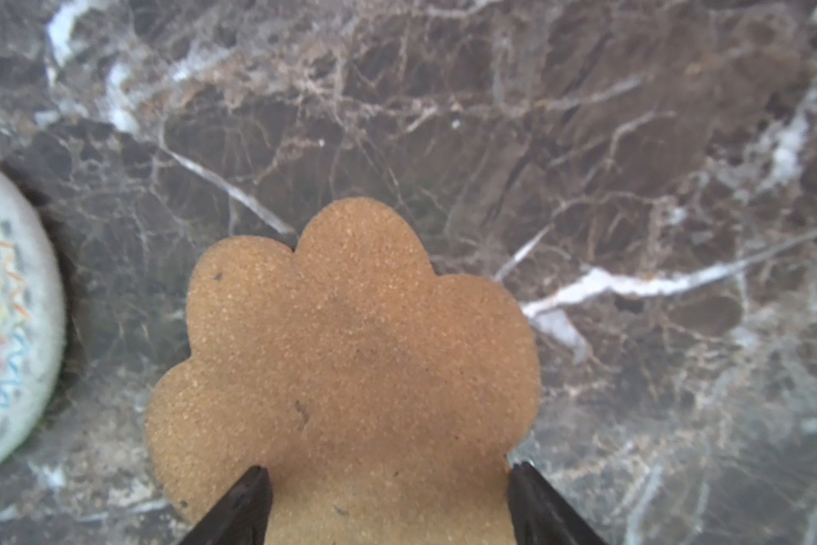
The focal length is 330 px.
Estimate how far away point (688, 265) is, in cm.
9.9
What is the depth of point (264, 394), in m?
0.096
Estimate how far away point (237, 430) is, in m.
0.097
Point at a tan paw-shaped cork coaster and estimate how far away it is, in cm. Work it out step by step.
Position in the image: (359, 376)
Opposite edges: (154, 393), (539, 393)
Apparent size = 539 - 154 = 385 px
Actual size ≈ 11.4 cm
Distance = focal length · actual size / apparent size = 330 · 11.4 / 385 = 9.8 cm
